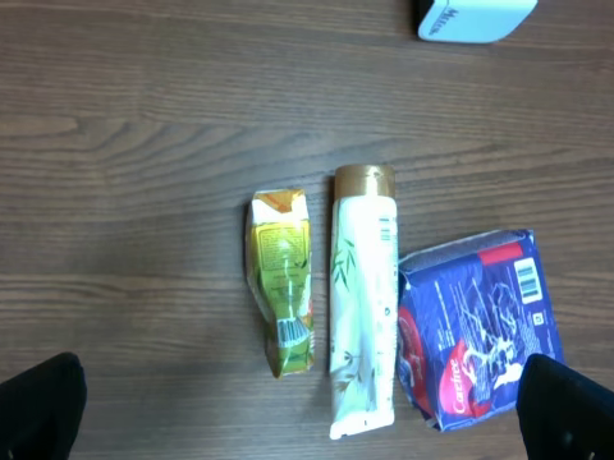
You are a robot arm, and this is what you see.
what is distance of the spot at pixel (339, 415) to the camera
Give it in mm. around 298 mm
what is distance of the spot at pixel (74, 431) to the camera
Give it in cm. around 9.1 cm
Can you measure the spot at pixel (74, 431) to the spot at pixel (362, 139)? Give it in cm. around 31.7 cm
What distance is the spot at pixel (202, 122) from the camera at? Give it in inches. around 13.4 in
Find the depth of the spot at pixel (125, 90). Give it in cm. around 32.9 cm
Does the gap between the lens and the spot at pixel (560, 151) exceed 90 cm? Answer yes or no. no
